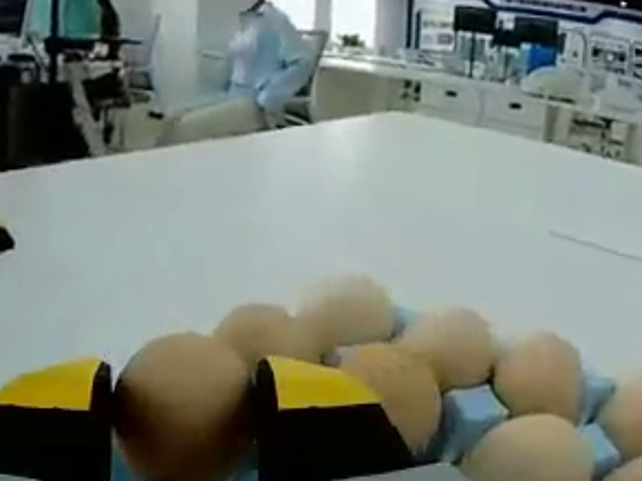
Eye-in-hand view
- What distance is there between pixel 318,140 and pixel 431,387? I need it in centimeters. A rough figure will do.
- 62 cm
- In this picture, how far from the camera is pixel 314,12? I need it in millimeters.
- 5504 mm
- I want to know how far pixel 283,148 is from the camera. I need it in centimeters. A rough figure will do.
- 64 cm
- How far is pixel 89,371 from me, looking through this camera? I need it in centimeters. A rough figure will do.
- 9 cm
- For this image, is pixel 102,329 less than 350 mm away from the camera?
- yes
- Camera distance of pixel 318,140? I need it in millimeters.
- 727 mm
